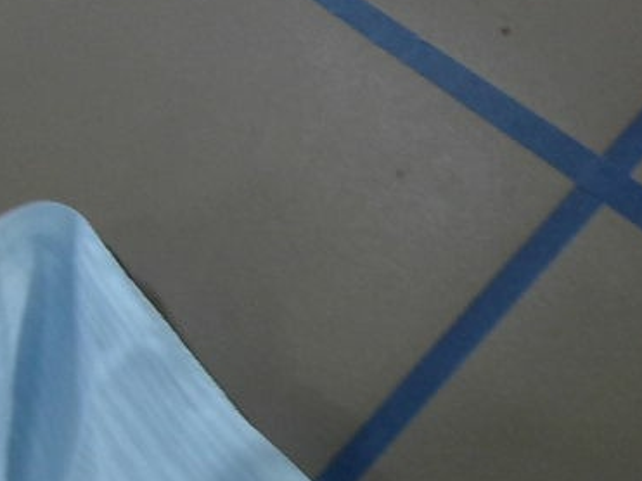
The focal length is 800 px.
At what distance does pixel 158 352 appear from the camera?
242mm

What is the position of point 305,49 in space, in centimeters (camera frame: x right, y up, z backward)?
(-0.5, 6.5, -28.1)

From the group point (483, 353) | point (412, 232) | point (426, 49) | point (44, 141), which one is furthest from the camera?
point (44, 141)

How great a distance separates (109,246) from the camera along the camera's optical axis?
0.29m

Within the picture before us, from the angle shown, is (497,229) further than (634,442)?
Yes

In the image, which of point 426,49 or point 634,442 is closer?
point 634,442

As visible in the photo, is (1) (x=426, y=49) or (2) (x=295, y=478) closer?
(2) (x=295, y=478)

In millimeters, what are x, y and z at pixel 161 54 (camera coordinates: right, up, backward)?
(-58, 68, -311)

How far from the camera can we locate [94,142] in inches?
12.19

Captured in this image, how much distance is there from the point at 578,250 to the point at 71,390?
0.535ft

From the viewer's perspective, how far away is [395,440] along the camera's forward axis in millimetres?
215

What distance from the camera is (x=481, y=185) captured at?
0.23 meters

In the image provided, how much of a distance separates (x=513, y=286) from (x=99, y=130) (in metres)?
0.17

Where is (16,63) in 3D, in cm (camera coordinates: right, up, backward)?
(-12.2, 7.1, -34.8)

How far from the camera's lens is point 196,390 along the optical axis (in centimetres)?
23.1

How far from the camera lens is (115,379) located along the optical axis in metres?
0.25

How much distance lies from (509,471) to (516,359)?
3.0 centimetres

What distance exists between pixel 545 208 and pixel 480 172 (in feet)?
0.08

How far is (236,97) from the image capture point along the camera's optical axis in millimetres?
287

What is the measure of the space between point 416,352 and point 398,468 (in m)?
0.03

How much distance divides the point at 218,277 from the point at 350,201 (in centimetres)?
4.9

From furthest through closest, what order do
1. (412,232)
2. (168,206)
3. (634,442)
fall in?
1. (168,206)
2. (412,232)
3. (634,442)

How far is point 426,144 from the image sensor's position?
0.25m
